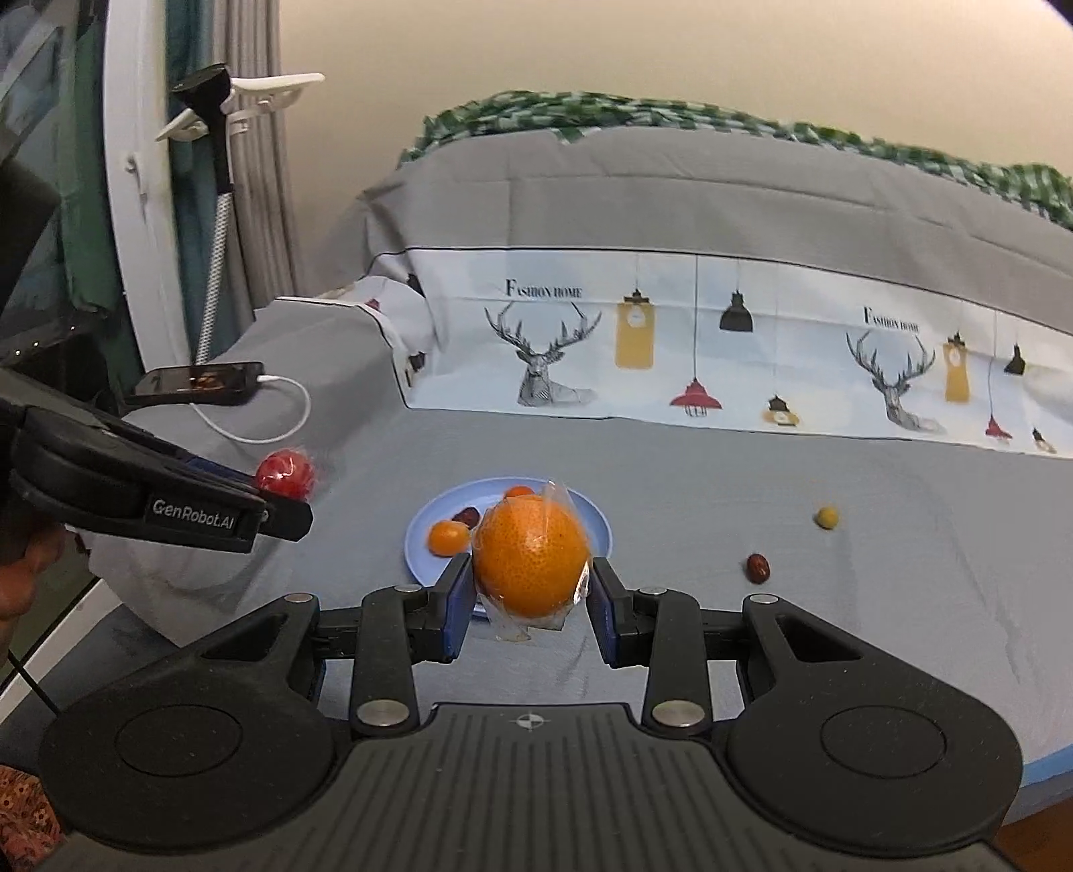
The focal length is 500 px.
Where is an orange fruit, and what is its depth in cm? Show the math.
Position in the image: (530, 546)
Endpoints: (505, 607), (551, 501)
Size in the image = sqrt((551 - 505)^2 + (607 - 501)^2) = 116 px
Real size ≈ 3.1 cm
Depth = focal length * real size / size in the image = 500 * 3.1 / 116 = 13.4 cm
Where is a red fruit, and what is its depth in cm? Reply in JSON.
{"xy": [285, 473], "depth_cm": 20.8}
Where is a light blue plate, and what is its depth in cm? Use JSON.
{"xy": [434, 510], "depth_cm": 52.3}
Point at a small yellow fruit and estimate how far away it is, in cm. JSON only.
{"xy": [829, 516], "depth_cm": 49.2}
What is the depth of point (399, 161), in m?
0.887
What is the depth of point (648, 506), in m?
0.550
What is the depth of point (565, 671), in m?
0.370
